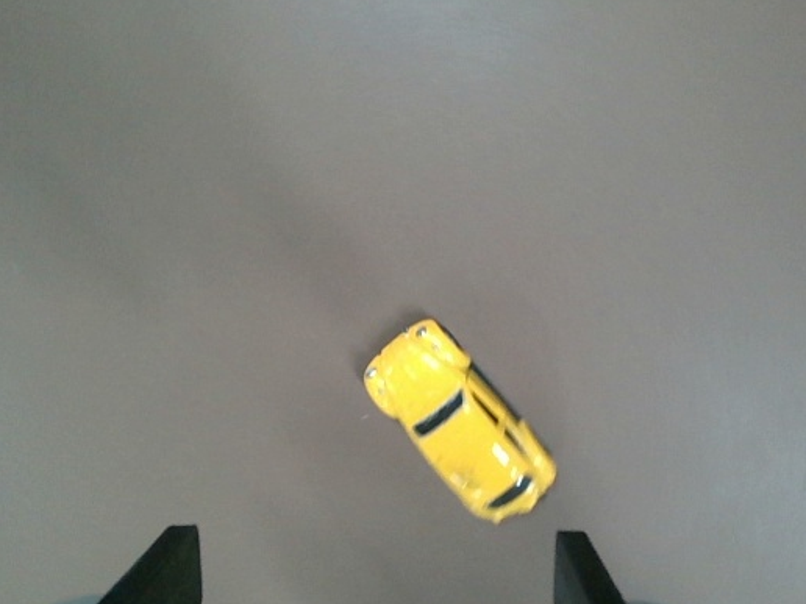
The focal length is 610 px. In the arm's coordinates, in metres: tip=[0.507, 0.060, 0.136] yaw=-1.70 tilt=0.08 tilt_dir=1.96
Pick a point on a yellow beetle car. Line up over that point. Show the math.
Yellow beetle car: at (424, 381)
Going straight down, the gripper lands at: (413, 415)
Offset right in the image: about 0.005 m
Offset up in the image: about 0.015 m
Image right, in the arm's axes = (cos(yaw), sin(yaw)) = (cos(-1.70), sin(-1.70)) = (-0.129, -0.992)
Image up, in the arm's axes = (-sin(yaw), cos(yaw)) = (0.992, -0.129)
Move = offset right * image right + offset up * image up = 0.005 * (-0.129, -0.992) + 0.015 * (0.992, -0.129) = (0.014, -0.007) m
Goal = tip + move = (0.507, 0.060) + (0.014, -0.007) = (0.521, 0.053) m
Distance to move = sqrt(0.014^2 + (-0.007)^2) = 0.016 m
Lined up already (within 0.02 m)? 0.016 < 0.02, so yes
